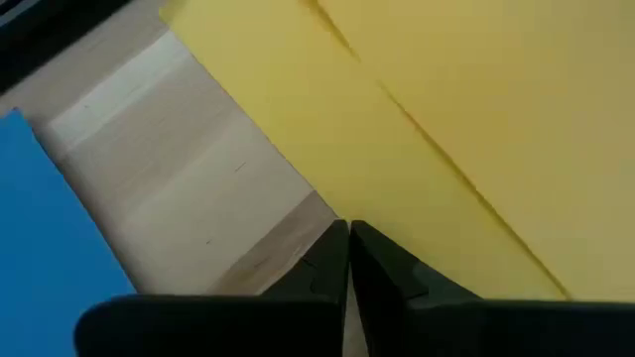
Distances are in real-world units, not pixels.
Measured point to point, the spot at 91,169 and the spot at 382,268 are 0.124 metres apart.
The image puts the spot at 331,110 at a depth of 0.126 metres.
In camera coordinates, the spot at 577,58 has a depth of 0.122 metres.
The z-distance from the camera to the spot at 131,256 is 0.116 metres.
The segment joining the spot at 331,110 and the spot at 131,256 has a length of 0.092 metres.
